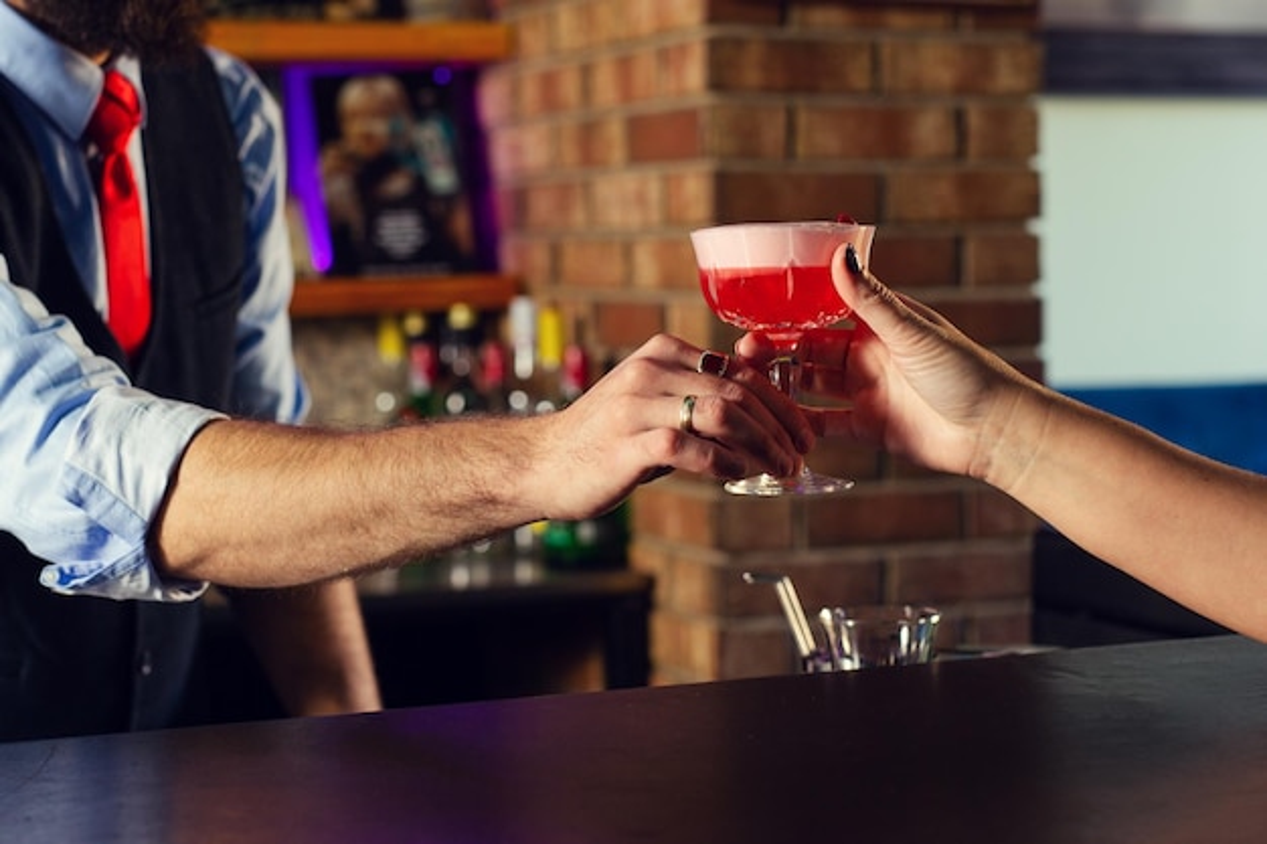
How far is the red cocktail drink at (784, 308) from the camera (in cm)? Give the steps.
Edges: (779, 222), (779, 497)
True size ≈ 21.3 cm
Size in the image = 497 - 222 = 275 px
Focal length ≈ 2050 px
Depth = focal length × true size / size in the image = 2050 × 21.3 / 275 = 158.8 cm
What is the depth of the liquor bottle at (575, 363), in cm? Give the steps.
Edges: (577, 318), (569, 404)
True size ≈ 13.3 cm
Size in the image = √((577 - 569)² + (404 - 318)²) = 86 px
Depth = focal length × true size / size in the image = 2050 × 13.3 / 86 = 317.0 cm
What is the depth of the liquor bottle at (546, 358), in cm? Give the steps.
Edges: (552, 305), (545, 412)
True size ≈ 16.9 cm
Size in the image = √((552 - 545)² + (412 - 305)²) = 107 px
Depth = focal length × true size / size in the image = 2050 × 16.9 / 107 = 323.8 cm
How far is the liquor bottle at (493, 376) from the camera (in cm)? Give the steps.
Edges: (493, 338), (493, 412)
True size ≈ 11.7 cm
Size in the image = 412 - 338 = 74 px
Depth = focal length × true size / size in the image = 2050 × 11.7 / 74 = 324.1 cm
